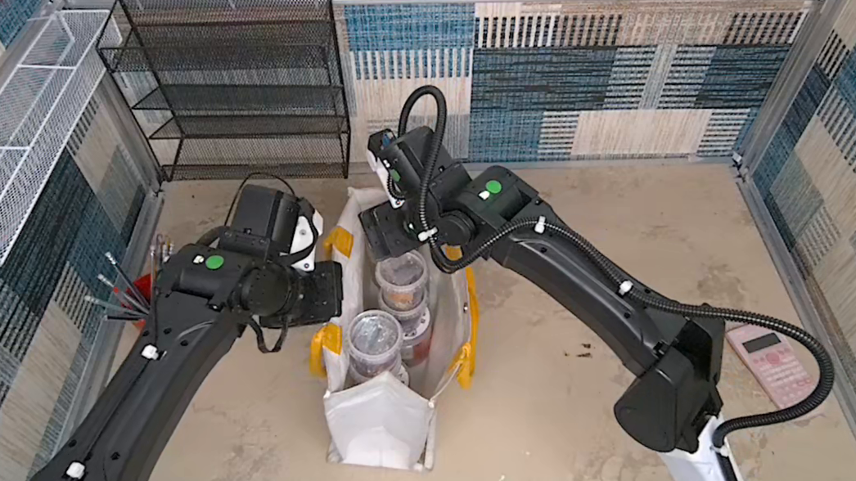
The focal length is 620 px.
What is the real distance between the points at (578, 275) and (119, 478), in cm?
39.4
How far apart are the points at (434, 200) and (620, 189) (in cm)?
67.4
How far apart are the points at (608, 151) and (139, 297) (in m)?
0.903
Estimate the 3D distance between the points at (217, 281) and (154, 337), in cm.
6.7
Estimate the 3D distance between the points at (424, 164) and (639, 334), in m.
0.261
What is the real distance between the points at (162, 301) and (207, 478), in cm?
45.5
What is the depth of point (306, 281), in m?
0.679
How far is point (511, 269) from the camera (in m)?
0.610
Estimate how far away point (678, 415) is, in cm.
52.6
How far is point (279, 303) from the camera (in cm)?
63.6
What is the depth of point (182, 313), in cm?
51.2
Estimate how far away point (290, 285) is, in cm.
64.8
